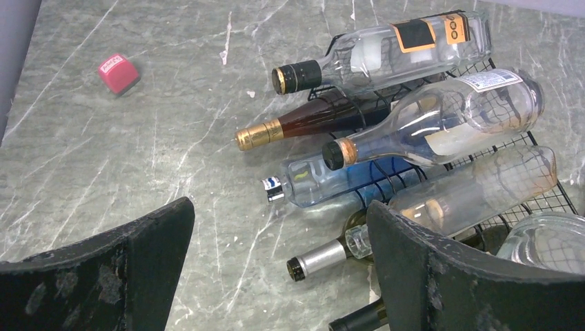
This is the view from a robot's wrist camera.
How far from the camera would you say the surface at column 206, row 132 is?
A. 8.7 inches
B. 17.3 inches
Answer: B
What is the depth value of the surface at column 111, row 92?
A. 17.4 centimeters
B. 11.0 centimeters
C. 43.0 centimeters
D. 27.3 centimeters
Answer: C
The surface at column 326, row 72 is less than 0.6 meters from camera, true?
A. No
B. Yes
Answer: B
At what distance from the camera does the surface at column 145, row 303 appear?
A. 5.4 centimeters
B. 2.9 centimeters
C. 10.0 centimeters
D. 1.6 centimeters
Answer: C
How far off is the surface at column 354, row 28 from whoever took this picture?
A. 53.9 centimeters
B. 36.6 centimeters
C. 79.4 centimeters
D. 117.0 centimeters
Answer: A
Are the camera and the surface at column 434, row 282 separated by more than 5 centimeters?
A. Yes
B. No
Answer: A
